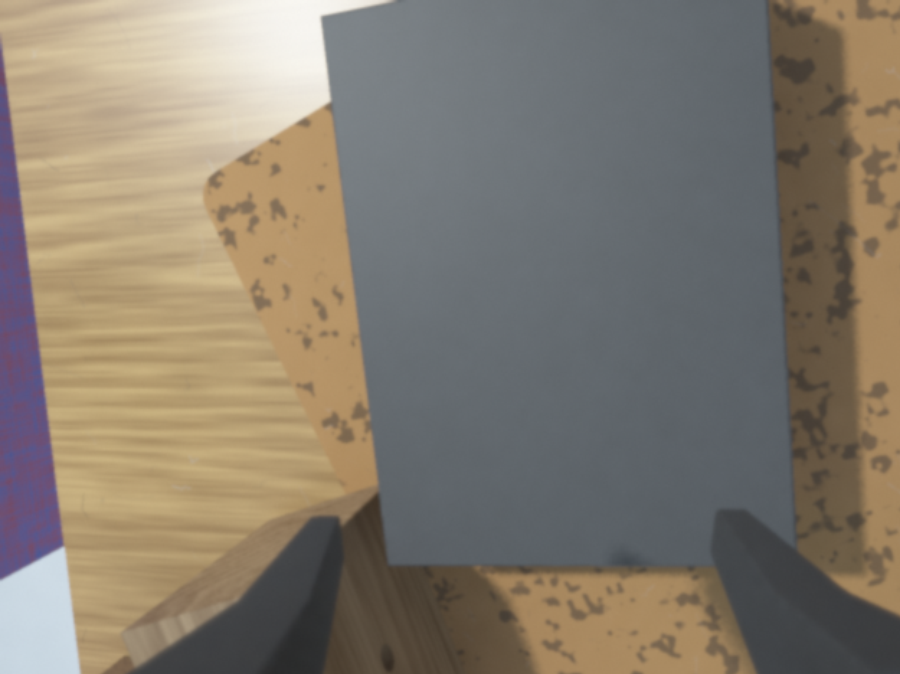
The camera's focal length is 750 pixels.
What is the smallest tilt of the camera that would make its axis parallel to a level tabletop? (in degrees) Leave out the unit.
73
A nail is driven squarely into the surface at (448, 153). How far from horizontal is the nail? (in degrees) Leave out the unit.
90
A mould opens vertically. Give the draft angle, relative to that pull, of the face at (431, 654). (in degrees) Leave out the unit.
0
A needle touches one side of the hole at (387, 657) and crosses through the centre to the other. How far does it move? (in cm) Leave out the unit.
0.9
